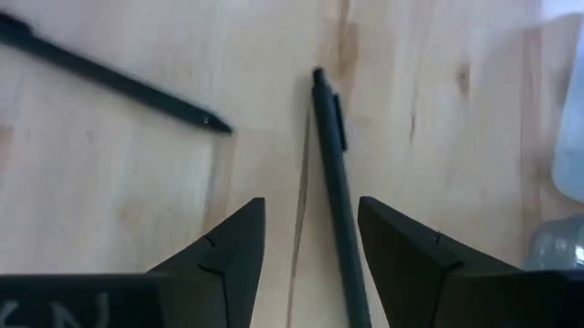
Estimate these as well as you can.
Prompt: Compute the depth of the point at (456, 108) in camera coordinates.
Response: 16.6cm

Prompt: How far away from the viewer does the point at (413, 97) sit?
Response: 16.4cm

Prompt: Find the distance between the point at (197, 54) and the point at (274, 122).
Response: 5.3cm

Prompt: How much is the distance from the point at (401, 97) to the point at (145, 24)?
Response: 14.1cm

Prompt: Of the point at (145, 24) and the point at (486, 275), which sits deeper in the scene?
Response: The point at (145, 24)

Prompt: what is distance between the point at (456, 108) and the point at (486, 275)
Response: 14.2cm

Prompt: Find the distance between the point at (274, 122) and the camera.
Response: 15.4cm

